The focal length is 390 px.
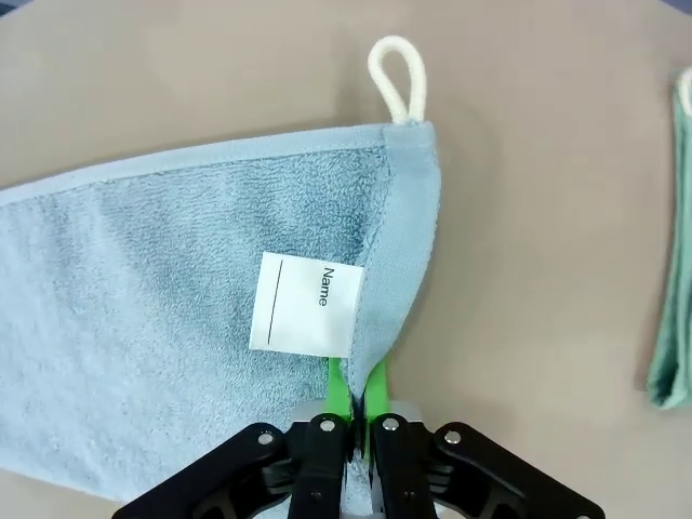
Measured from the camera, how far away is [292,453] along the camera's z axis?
0.327 feet

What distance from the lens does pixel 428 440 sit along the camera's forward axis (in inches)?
4.04

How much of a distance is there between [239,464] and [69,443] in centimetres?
16.2

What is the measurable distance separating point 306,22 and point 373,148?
5.9 cm

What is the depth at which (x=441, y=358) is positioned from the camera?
0.16 meters

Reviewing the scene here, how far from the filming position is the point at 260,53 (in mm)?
134

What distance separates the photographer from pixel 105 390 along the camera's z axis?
16.1 cm

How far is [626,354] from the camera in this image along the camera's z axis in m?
0.16

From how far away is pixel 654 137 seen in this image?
13.8 centimetres

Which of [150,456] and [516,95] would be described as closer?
[516,95]

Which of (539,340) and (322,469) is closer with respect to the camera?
(322,469)

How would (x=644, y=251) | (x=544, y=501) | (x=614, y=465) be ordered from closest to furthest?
1. (x=544, y=501)
2. (x=644, y=251)
3. (x=614, y=465)

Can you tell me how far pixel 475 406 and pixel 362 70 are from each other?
0.15 metres

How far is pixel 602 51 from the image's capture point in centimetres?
13.0

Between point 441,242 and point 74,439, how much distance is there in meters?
0.22

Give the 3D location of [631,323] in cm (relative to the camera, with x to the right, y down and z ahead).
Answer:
(14.3, 2.8, 16.0)

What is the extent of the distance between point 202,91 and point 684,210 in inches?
9.06

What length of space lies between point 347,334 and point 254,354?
42 millimetres

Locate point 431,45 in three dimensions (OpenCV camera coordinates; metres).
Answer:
(0.033, -0.086, 0.133)

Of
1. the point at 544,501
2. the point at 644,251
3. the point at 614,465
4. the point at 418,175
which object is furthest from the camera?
the point at 614,465

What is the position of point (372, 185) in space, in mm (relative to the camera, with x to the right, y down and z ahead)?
(9, -29, 136)

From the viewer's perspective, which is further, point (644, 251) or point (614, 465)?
point (614, 465)

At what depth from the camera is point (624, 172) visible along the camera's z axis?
14.3 centimetres
